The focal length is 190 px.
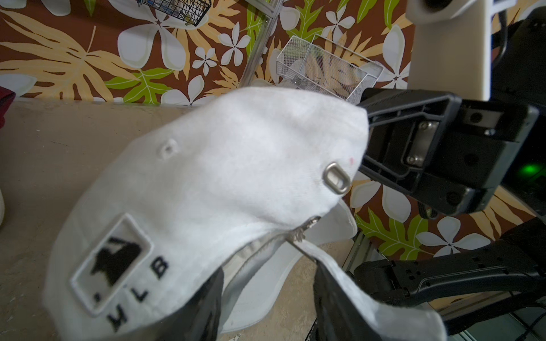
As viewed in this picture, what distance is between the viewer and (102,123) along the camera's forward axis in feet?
1.542

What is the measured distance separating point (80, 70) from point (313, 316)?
2.504ft

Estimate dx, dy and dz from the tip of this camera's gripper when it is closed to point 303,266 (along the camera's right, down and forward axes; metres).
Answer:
(0.079, 0.174, 0.365)

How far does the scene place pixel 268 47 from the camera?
781 millimetres

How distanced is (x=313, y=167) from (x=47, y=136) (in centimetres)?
55.6

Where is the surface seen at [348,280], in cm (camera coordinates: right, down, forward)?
(3.0, 4.1, 7.3)

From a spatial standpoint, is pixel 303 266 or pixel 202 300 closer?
pixel 202 300

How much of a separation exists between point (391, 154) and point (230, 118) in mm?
118

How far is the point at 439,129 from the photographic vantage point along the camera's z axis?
0.120m

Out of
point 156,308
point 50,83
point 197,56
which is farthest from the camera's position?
point 197,56

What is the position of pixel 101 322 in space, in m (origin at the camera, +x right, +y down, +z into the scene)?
(-0.060, 0.052, 0.068)

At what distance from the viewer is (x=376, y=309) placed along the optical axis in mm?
66

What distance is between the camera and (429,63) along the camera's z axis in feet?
0.454

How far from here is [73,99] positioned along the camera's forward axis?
1.647ft

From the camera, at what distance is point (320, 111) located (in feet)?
0.309

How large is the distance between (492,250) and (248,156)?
0.483 metres

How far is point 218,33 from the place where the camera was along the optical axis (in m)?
0.652

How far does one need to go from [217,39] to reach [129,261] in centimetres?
75.6

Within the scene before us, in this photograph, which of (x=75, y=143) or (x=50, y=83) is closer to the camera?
(x=75, y=143)

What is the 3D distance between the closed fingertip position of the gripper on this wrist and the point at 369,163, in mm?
91

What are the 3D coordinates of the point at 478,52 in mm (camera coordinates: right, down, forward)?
(125, -65, 115)

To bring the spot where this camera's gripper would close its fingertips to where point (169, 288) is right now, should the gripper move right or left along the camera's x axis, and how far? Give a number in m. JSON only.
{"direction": "left", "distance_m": 0.037}

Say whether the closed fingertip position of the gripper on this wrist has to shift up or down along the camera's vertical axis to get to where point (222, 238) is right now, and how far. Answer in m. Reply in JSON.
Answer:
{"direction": "up", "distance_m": 0.024}

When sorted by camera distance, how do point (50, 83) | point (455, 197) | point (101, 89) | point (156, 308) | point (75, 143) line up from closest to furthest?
1. point (156, 308)
2. point (455, 197)
3. point (75, 143)
4. point (50, 83)
5. point (101, 89)

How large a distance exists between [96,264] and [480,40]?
0.721 feet

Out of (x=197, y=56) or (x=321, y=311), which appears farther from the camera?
(x=197, y=56)

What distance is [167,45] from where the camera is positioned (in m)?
0.569
